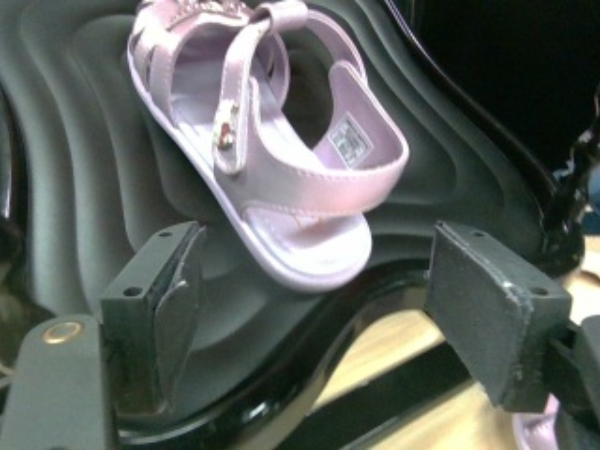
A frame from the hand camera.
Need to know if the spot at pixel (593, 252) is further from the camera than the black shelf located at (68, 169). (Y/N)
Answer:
Y.
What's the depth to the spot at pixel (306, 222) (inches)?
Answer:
I'd say 6.5 inches.
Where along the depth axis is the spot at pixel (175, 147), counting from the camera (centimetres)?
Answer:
It's roughly 19.5 centimetres from the lens.
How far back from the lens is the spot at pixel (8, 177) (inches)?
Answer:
Estimated at 6.3 inches.
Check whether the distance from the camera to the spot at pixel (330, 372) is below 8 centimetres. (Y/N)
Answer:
N.
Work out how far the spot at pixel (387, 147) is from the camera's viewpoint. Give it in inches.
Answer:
Looks like 6.4 inches.
